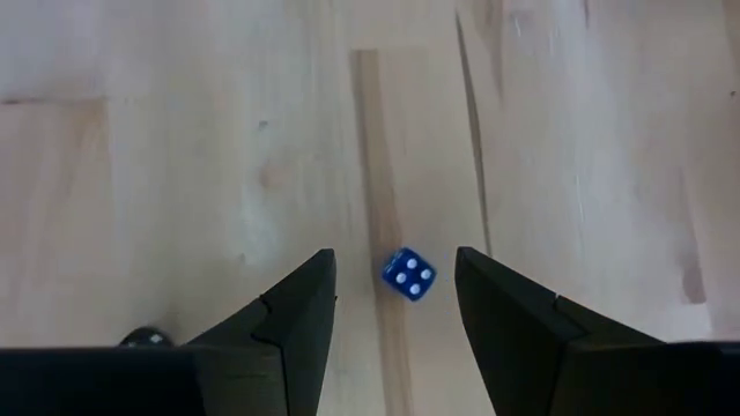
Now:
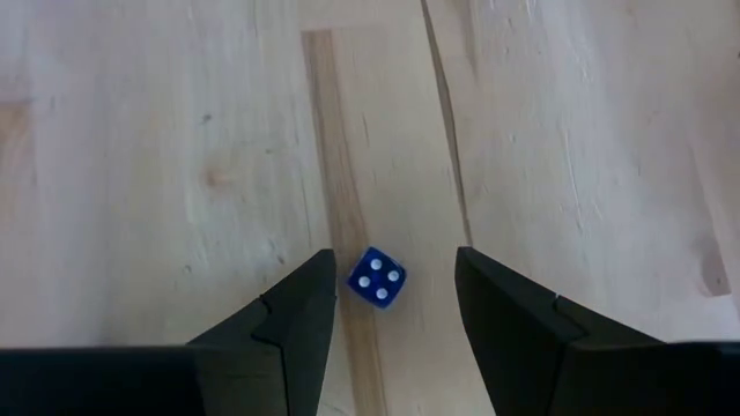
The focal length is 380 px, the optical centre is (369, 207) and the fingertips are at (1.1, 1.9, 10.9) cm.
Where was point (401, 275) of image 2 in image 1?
[432, 274]
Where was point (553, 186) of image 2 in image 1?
[562, 200]
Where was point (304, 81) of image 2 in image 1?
[351, 96]
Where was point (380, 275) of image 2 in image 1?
[414, 273]
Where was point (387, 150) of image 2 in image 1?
[421, 162]
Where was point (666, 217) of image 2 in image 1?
[656, 234]
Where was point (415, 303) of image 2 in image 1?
[443, 299]
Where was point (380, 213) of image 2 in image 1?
[414, 217]
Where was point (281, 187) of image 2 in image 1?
[327, 190]
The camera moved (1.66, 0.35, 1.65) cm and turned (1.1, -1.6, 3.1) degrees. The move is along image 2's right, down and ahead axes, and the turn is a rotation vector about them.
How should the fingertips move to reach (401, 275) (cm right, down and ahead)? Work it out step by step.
Match in image 1: (432, 274)
Lens distortion: small
With the camera's turn undone = (432, 274) rotated by (-1.1, 1.6, -3.1) degrees = (447, 278)
Parallax in x = 447 - 401 = 46 px
Pixels from centre = 447 - 369 = 78 px
Depth = (focal length * move right - pixels from centre * move ahead) / parallax = (380 * 1.66 - 78 * 1.65) / 46 = (630.8 - 128.7) / 46 = 502.1 / 46 = 10.9 cm
Right of the camera = (x - centre x) * depth / focal length = (401 - 369) * 10.9 / 380 = 0.9 cm
Down from the camera = (y - centre y) * depth / focal length = (275 - 207) * 10.9 / 380 = 2.0 cm
From the fingertips = (right, down, depth) - fingertips = (0.9, 2.0, 10.9) - (1.1, 1.9, 10.9) = (-0.2, 0.1, 0.0) cm
Would closing now pinch that exact spot? yes
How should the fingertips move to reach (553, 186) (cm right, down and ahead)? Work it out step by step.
Match in image 1: (562, 200)
Lens distortion: small
With the camera's turn undone = (562, 200) rotated by (-1.1, 1.6, -3.1) degrees = (575, 196)
Parallax in x = 575 - 553 = 22 px
Pixels from centre = 575 - 369 = 206 px
Depth = (focal length * move right - pixels from centre * move ahead) / parallax = (380 * 1.66 - 206 * 1.65) / 22 = (630.8 - 339.9) / 22 = 290.9 / 22 = 13.2 cm
Right of the camera = (x - centre x) * depth / focal length = (553 - 369) * 13.2 / 380 = 6.4 cm
Down from the camera = (y - centre y) * depth / focal length = (186 - 207) * 13.2 / 380 = -0.7 cm
From the fingertips = (right, down, depth) - fingertips = (6.4, -0.7, 13.2) - (1.1, 1.9, 10.9) = (5.3, -2.6, 2.3) cm
Would closing now pinch that exact spot? no
